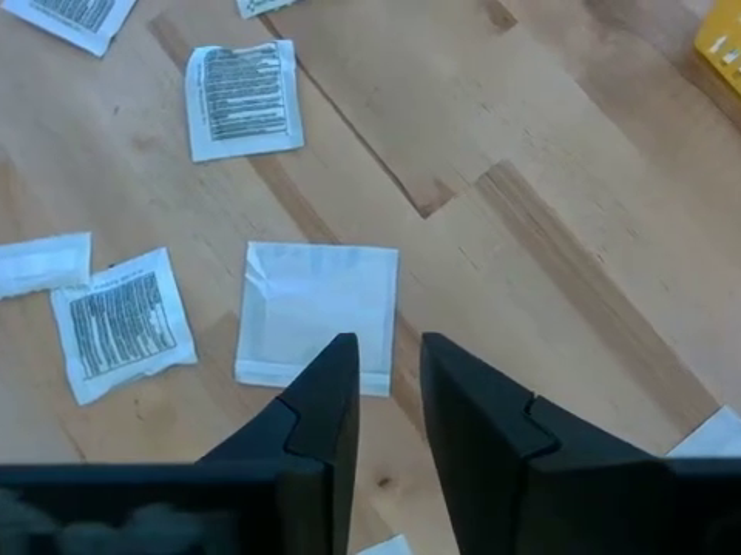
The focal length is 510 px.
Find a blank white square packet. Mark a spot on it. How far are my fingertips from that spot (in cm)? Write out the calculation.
Where the fingertips would meet: at (402, 359), depth ≈ 10.9 cm
Blank white square packet: at (318, 295), depth ≈ 21.0 cm
Ahead = object depth - fingertip depth = 21.0 - 10.9 = 10.1 cm
Right of the fingertips ≈ -2.5 cm
Down from the fingertips ≈ -1.0 cm
Distance = sqrt(ahead^2 + right^2 + down^2) = sqrt(10.1^2 + (-2.5)^2 + (-1.0)^2) = 10.5 cm
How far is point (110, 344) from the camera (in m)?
0.214
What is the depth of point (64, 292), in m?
0.220
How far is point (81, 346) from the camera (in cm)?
21.6
